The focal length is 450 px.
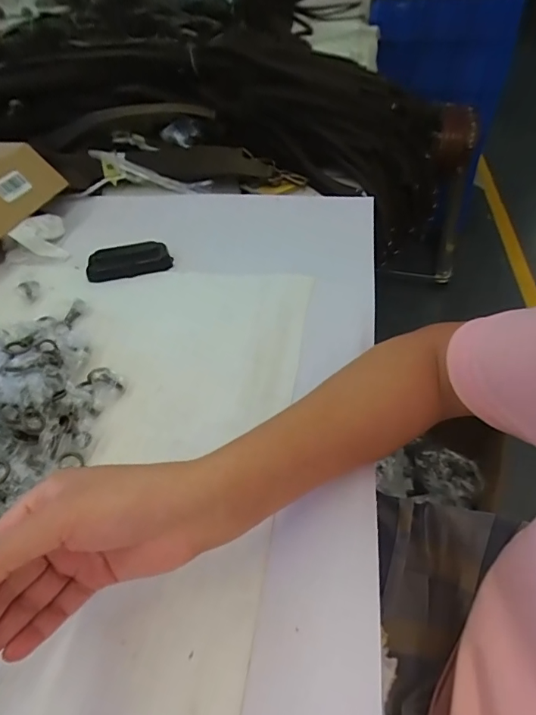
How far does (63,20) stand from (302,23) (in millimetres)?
900

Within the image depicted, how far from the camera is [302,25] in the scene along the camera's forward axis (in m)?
1.80

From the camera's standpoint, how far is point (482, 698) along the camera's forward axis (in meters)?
0.28

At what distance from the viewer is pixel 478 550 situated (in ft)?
1.43

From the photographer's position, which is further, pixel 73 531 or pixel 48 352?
pixel 48 352

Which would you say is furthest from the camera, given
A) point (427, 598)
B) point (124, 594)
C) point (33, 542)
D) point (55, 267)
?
point (55, 267)

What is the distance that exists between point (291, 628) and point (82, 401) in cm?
26.7

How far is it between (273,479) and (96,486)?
10.8 cm

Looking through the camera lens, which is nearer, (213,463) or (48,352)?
(213,463)

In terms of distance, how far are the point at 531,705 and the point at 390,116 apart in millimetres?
765

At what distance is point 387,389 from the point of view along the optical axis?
13.79 inches

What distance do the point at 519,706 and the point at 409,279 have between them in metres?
1.58

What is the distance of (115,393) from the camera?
43.9 centimetres

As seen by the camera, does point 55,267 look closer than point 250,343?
No

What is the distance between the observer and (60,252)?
62.6 cm

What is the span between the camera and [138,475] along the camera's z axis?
0.865 ft

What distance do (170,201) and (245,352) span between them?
35.7 cm

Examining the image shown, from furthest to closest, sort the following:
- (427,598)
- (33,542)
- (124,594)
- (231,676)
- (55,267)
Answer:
(55,267)
(427,598)
(124,594)
(231,676)
(33,542)

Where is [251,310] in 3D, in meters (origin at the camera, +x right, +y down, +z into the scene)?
(-0.018, -0.052, 0.508)

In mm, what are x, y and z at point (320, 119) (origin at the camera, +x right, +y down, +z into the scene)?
(84, -381, 723)

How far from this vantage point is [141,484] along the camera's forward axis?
256 millimetres

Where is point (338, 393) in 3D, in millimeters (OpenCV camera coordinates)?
(53, 27, 340)

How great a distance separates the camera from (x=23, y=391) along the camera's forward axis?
0.39 m
